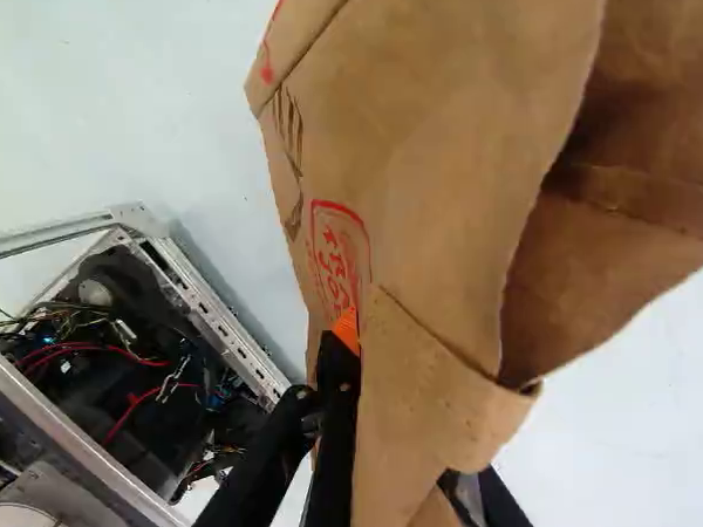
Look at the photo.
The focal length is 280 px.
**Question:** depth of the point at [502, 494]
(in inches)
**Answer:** 3.2 in

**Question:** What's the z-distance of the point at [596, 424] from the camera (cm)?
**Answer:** 51.7 cm

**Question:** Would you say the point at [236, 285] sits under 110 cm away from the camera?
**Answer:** Yes

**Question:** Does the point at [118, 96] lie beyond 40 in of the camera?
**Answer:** No

